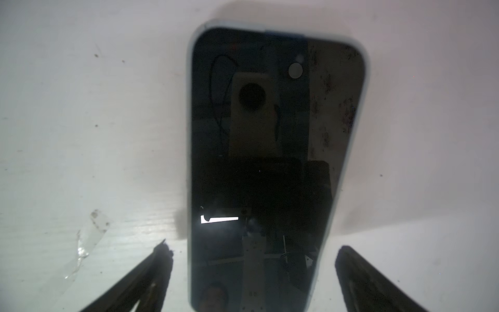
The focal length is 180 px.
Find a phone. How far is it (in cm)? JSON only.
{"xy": [276, 88], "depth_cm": 7.8}
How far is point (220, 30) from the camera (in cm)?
7.2
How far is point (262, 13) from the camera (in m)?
0.071
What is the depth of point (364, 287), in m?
0.073
